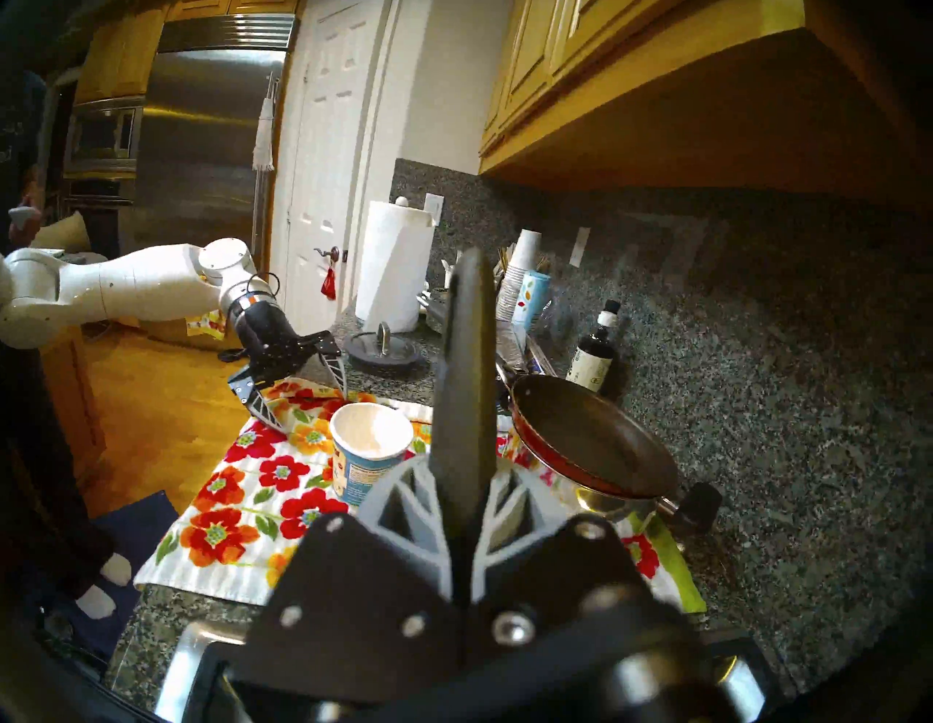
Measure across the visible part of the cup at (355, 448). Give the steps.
Real span: about 9.4 cm
Endpoints: (333, 472), (395, 409)
Span in pixels = sqrt((395 - 333)^2 + (472 - 409)^2) = 88 px
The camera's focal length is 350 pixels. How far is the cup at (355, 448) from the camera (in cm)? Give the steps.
Distance = focal length * real span / span in pixels = 350 * 9.4 / 88 = 37.4 cm
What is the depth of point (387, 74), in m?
1.25
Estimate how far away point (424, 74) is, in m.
1.19
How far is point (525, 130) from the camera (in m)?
0.68
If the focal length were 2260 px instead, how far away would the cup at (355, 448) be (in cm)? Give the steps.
Distance = focal length * real span / span in pixels = 2260 * 9.4 / 88 = 241.4 cm
